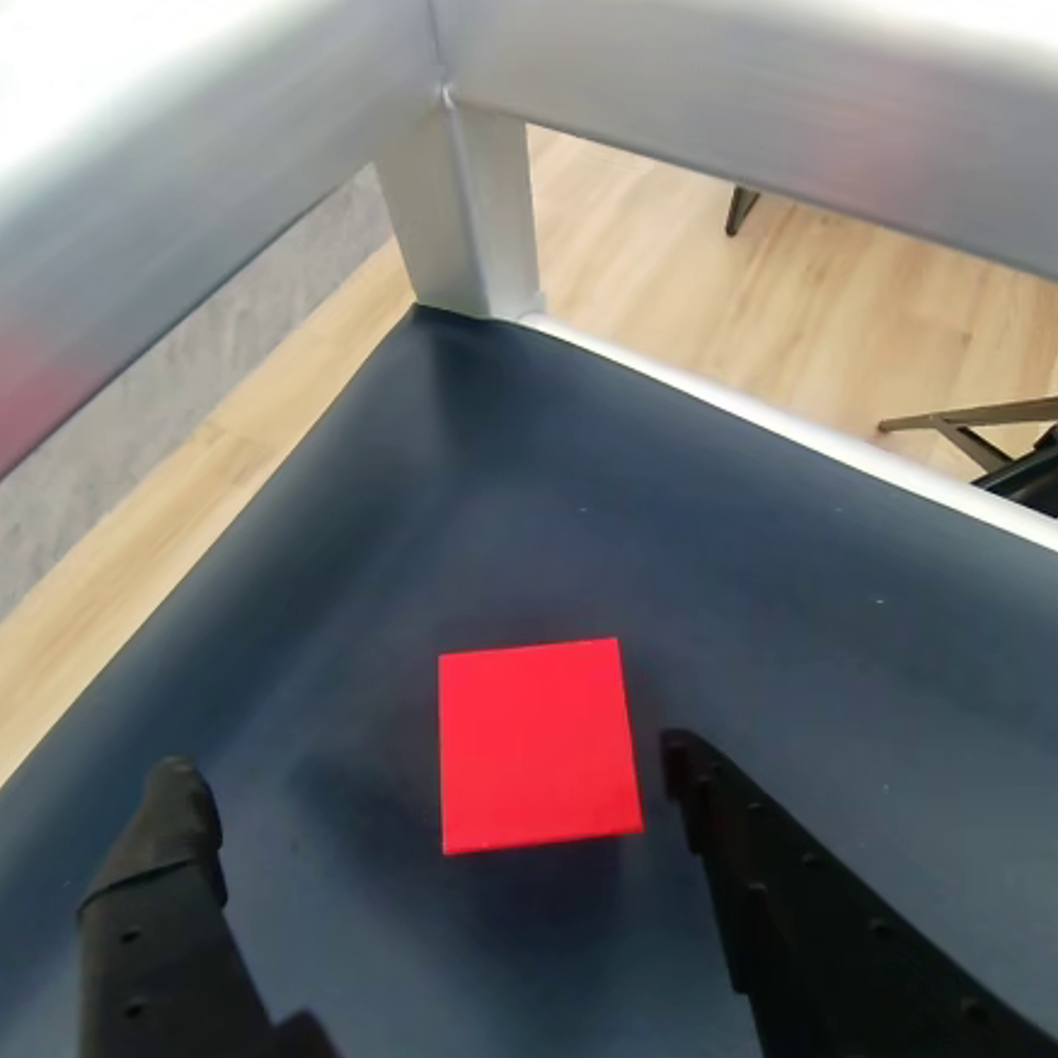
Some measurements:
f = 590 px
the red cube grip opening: 1 inch
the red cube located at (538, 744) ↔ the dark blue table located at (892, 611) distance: 3 inches
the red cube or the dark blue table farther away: the dark blue table
